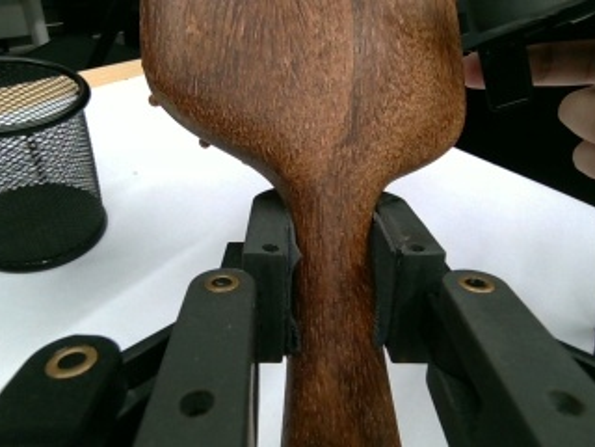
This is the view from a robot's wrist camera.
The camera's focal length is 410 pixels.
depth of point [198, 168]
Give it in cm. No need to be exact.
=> 36cm
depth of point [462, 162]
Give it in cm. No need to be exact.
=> 44cm
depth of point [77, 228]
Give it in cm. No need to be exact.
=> 25cm
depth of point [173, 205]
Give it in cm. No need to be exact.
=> 31cm
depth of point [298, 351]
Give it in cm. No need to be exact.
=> 8cm
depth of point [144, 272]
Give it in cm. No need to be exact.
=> 26cm
